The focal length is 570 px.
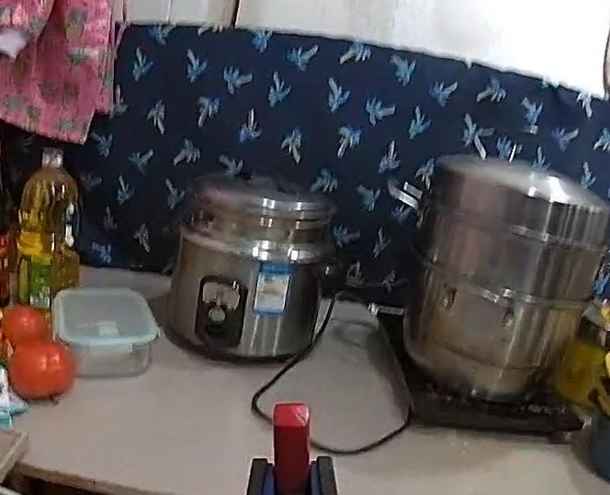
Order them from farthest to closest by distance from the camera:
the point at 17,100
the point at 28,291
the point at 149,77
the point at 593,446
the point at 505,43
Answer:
the point at 505,43 → the point at 149,77 → the point at 17,100 → the point at 28,291 → the point at 593,446

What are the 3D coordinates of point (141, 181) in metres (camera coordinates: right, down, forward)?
(-0.325, -0.138, 1.096)

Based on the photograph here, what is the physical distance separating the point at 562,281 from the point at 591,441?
254 millimetres

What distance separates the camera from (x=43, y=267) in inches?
33.17

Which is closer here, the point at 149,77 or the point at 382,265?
the point at 149,77

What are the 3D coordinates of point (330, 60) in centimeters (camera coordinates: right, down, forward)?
(4.7, -34.9, 100.9)

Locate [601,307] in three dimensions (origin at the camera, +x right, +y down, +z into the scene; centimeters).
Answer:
(55.4, 9.6, 95.0)

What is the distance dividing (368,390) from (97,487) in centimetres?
44.7

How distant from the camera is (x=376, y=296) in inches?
46.55

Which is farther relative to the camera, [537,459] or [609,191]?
[609,191]

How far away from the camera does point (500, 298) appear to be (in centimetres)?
71.9

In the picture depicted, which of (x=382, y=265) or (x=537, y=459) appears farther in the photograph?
(x=382, y=265)

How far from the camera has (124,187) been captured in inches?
43.51

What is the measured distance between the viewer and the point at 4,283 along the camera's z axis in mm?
853

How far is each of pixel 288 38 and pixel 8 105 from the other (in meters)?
0.52

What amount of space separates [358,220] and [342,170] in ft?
0.36

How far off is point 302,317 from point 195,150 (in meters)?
0.41

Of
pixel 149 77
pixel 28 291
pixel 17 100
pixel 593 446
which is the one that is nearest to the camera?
pixel 593 446

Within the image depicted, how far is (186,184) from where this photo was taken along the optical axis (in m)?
1.09

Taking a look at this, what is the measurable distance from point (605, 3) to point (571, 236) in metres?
0.75

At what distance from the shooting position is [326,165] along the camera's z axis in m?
1.07

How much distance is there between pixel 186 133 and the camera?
105.6 centimetres

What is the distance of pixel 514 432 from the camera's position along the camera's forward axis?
2.538 feet
